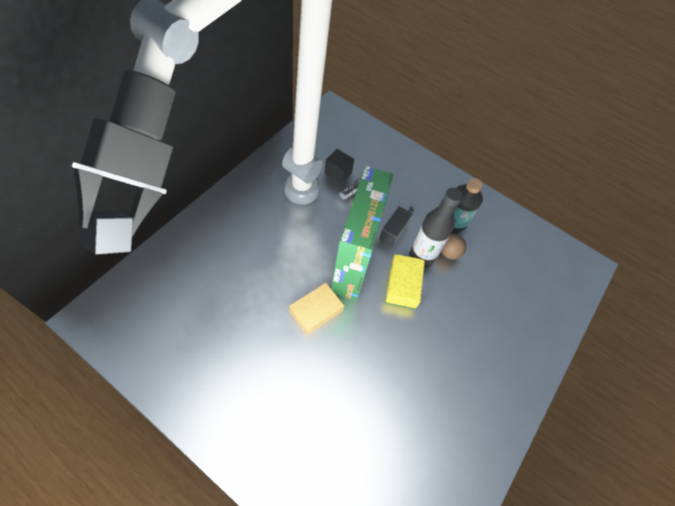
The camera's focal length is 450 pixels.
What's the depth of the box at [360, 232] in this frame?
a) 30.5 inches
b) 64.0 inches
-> a) 30.5 inches
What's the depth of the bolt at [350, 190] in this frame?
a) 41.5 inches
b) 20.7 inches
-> a) 41.5 inches
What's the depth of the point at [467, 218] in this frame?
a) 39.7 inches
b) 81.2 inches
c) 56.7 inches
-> a) 39.7 inches
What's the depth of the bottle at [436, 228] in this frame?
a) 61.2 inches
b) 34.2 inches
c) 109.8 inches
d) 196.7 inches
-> b) 34.2 inches
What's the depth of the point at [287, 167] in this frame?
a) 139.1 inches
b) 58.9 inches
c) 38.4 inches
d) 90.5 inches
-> c) 38.4 inches
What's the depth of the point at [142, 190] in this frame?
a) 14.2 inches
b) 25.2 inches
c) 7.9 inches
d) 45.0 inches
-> b) 25.2 inches
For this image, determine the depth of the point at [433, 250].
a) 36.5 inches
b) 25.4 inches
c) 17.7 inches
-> a) 36.5 inches
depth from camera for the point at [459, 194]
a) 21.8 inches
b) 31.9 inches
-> b) 31.9 inches
